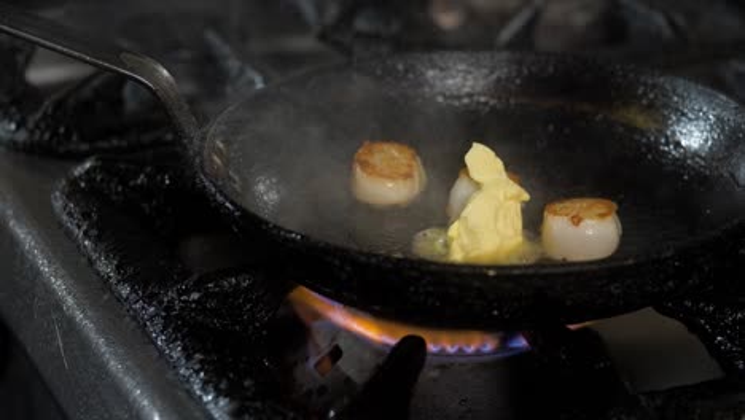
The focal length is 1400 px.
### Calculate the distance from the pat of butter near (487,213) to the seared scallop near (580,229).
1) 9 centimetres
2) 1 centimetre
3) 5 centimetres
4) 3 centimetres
3)

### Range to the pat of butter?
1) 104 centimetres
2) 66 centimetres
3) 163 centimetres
2)

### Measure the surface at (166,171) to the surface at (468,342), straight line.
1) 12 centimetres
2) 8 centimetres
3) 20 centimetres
3)

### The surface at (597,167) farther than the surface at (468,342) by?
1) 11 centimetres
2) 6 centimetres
1)

